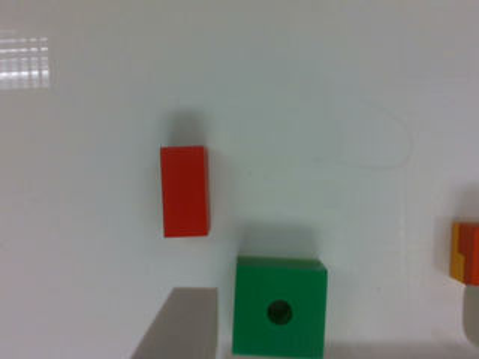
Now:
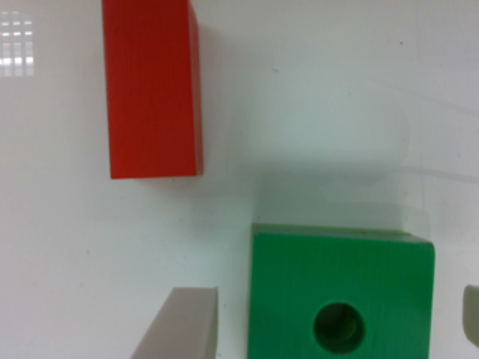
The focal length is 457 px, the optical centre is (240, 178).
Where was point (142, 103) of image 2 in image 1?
[180, 200]
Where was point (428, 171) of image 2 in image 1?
[333, 227]
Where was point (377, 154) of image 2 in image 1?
[306, 218]
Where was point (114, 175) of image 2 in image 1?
[165, 236]
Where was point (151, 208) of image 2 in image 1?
[182, 247]
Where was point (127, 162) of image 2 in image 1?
[172, 229]
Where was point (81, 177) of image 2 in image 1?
[144, 230]
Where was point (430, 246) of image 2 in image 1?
[325, 271]
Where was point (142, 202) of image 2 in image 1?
[177, 243]
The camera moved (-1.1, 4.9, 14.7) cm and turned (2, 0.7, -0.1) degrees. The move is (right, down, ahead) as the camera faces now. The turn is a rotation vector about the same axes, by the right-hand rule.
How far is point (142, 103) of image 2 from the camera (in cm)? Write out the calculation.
Match in image 1: (180, 200)
Lens distortion: small
Corrected for the turn = (180, 200) rotated by (-2, -0.7, 0.1) degrees = (174, 216)
Shift in y = 216 - 103 = 113 px
Pixels from centre = 216 - 178 = 38 px
Depth = (focal length * move down - pixels from centre * move ahead) / shift = (457 * 4.9 - 38 * 14.7) / 113 = (2239.3 - 558.6) / 113 = 1680.7 / 113 = 14.9 cm
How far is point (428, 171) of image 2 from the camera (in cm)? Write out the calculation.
Match in image 1: (333, 227)
Lens distortion: small
Corrected for the turn = (333, 227) rotated by (-2, -0.7, 0.1) degrees = (327, 243)
Shift in x = 327 - 428 = -101 px
Pixels from centre = 327 - 240 = 87 px
Depth = (focal length * move right - pixels from centre * move ahead) / shift = (457 * (-1.1) - 87 * 14.7) / (-101) = (-502.7 - 1278.9) / (-101) = -1781.6 / (-101) = 17.6 cm
